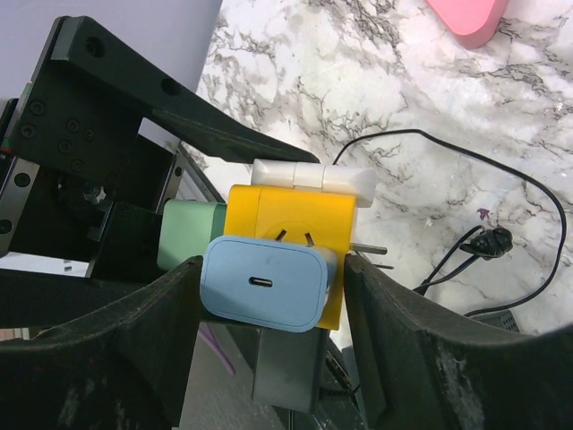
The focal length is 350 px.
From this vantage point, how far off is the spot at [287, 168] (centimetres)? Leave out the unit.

17.4

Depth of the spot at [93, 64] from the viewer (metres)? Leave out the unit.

0.138

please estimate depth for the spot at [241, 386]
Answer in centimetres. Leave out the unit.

52.5

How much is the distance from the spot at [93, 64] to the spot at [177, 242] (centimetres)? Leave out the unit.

9.3

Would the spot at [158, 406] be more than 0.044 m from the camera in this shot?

Yes

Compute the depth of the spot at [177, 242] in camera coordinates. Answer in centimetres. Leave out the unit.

19.1

